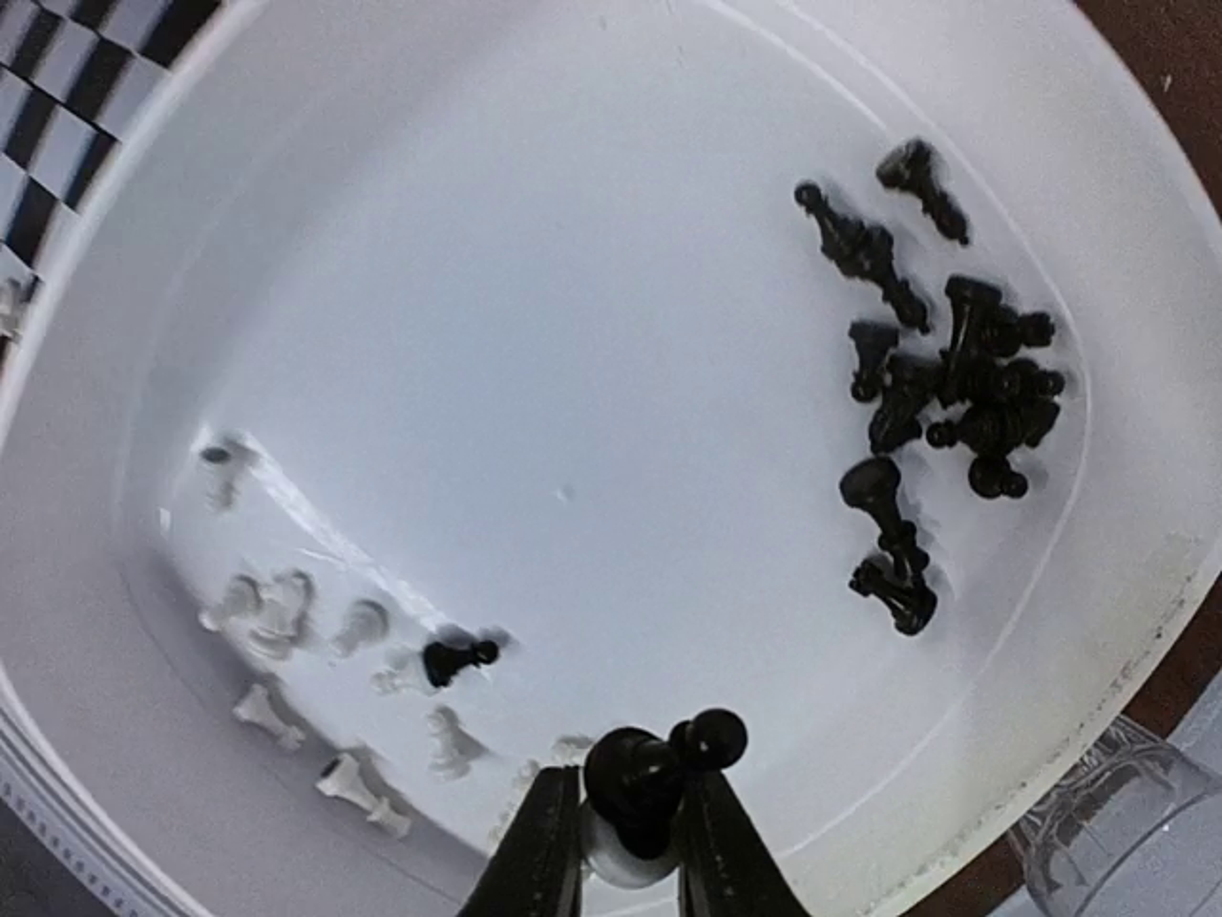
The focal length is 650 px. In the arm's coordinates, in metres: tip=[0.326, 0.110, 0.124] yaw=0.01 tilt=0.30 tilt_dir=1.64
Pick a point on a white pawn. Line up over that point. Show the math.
White pawn: pixel (340, 782)
Spot straight below the gripper: (631, 800)
Offset right in the image ~ -0.110 m
Offset up in the image ~ -0.077 m, after correcting for the viewing angle (in raw pixels, the point is above the landing spot)
Image right, in the arm's axes = (cos(yaw), sin(yaw)) = (cos(0.01), sin(0.01)) = (1.000, 0.010)
Image up, in the arm's axes = (-sin(yaw), cos(yaw)) = (-0.010, 1.000)
Move = offset right * image right + offset up * image up = -0.110 * (1.000, 0.010) + (-0.077) * (-0.010, 1.000) = (-0.109, -0.078) m
Goal = tip + move = (0.326, 0.110) + (-0.109, -0.078) = (0.217, 0.032) m
Distance to move = sqrt((-0.109)**2 + (-0.078)**2) = 0.134 m
Lined up before moving (within 0.02 m)? 0.134 >= 0.02, so no
